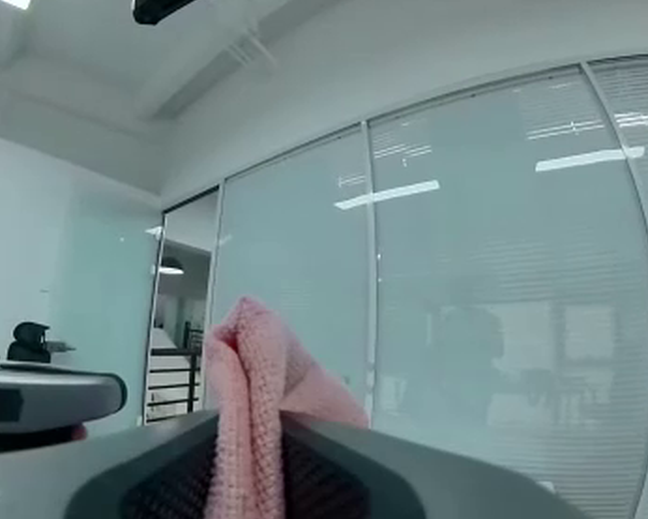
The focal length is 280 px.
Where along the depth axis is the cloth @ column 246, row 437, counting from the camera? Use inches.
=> 3.4
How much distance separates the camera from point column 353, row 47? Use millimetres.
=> 1648
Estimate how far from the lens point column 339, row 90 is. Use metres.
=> 1.622
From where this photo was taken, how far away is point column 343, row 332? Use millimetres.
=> 1292
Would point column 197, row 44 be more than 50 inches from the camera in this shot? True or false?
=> True.
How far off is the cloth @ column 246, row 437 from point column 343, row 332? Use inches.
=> 48.9
